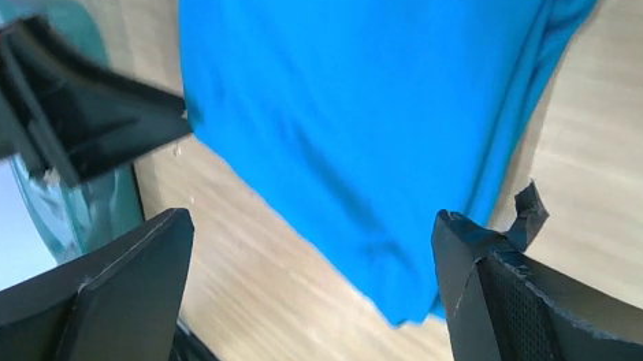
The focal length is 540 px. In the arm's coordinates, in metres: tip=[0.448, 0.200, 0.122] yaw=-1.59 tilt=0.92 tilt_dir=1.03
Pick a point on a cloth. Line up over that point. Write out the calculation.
Cloth: at (375, 30)
Spot straight below the gripper: (491, 131)
Error right in the image ≈ -0.061 m
Error up in the image ≈ 0.027 m
Image right, in the arm's axes = (cos(yaw), sin(yaw)) = (cos(-1.59), sin(-1.59)) = (-0.019, -1.000)
Image up, in the arm's axes = (-sin(yaw), cos(yaw)) = (1.000, -0.019)
Move = error right × image right + error up × image up = -0.061 × (-0.019, -1.000) + 0.027 × (1.000, -0.019) = (0.028, 0.060) m
Target = tip + move = (0.448, 0.200) + (0.028, 0.060) = (0.476, 0.260) m
Length of the move = √(0.028² + 0.060²) = 0.066 m
Lined up already (within 0.02 m)? 0.066 ≥ 0.02, so no
